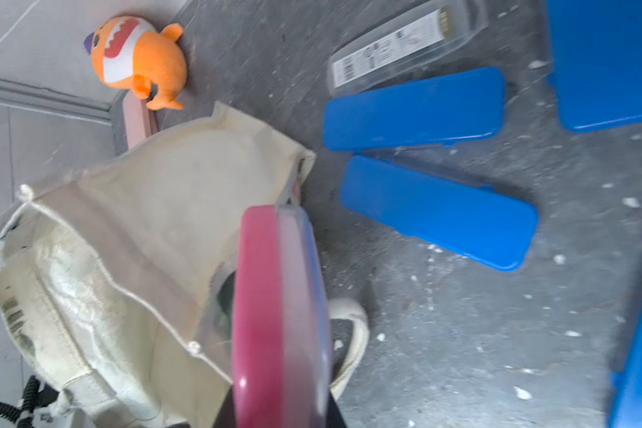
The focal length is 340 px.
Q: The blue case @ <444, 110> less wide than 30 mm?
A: No.
